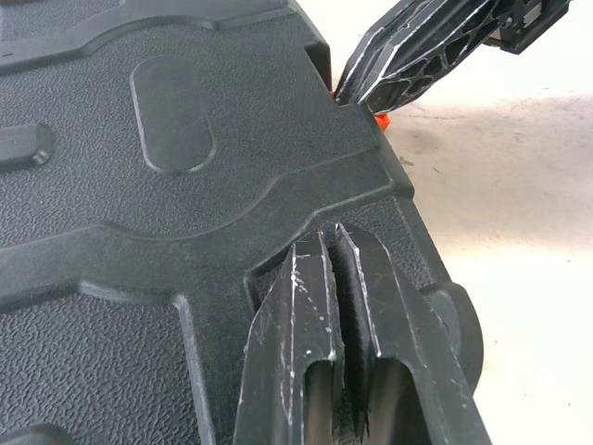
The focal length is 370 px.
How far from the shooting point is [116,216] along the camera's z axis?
11.5cm

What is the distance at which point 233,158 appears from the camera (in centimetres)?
13.1

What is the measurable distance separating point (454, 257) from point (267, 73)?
0.111 metres

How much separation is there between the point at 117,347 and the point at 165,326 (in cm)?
1.3

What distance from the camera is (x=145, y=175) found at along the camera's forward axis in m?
0.126

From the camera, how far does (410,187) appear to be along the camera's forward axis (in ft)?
0.434

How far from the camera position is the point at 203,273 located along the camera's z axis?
10.2 centimetres

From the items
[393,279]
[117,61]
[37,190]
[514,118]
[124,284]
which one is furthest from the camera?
[514,118]

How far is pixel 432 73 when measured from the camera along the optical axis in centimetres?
14.4

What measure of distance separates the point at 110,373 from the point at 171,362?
15 millimetres

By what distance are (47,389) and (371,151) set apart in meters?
0.121

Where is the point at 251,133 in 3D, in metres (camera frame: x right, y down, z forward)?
(-0.018, -0.034, 0.139)

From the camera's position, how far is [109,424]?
0.276 ft

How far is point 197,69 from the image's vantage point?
15.8cm

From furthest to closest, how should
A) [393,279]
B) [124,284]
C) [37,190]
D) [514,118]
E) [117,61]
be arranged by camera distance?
1. [514,118]
2. [117,61]
3. [37,190]
4. [124,284]
5. [393,279]

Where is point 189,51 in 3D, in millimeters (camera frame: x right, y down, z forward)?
(-49, -78, 163)

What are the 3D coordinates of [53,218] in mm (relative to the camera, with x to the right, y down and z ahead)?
(-78, -2, 115)

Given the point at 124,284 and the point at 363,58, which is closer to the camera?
the point at 124,284

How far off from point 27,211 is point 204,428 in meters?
0.090

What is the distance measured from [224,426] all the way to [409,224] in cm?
8.3

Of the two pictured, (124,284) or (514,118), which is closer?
(124,284)

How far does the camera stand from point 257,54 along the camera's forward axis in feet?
0.533

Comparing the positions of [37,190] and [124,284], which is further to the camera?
[37,190]
